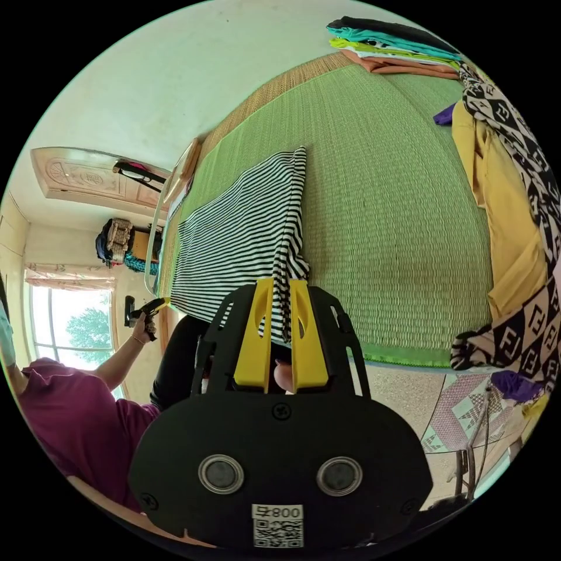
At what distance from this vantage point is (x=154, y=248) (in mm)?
2134

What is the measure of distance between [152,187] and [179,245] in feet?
3.703

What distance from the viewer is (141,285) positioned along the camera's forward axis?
252.2cm

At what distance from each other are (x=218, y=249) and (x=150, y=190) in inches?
74.60

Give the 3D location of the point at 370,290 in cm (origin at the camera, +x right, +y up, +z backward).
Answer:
(11.5, -0.7, -19.4)

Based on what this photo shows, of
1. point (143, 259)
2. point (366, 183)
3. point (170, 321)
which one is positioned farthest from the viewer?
point (170, 321)

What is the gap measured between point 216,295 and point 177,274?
0.363 m

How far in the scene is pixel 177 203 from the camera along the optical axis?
855mm

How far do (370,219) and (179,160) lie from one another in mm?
1464

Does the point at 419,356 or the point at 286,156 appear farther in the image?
the point at 286,156

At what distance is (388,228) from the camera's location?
0.184 metres

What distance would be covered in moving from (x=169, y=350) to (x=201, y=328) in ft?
0.526

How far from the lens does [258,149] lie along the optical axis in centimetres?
38.6

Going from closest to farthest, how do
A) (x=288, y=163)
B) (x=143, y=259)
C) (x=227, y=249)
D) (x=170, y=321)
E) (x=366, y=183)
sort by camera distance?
(x=366, y=183)
(x=288, y=163)
(x=227, y=249)
(x=143, y=259)
(x=170, y=321)

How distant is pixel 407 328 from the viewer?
158mm

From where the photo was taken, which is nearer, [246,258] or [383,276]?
[383,276]

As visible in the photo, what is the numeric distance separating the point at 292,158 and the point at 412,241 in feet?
0.932

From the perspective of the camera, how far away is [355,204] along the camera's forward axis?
0.217m

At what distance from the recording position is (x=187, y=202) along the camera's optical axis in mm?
745

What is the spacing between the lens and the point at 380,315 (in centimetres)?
18.2

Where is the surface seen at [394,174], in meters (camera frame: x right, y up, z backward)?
(0.165, 0.164, -0.174)

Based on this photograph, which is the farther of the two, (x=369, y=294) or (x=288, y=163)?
(x=288, y=163)

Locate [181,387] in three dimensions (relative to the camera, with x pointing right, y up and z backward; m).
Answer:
(-0.345, -0.348, -0.430)
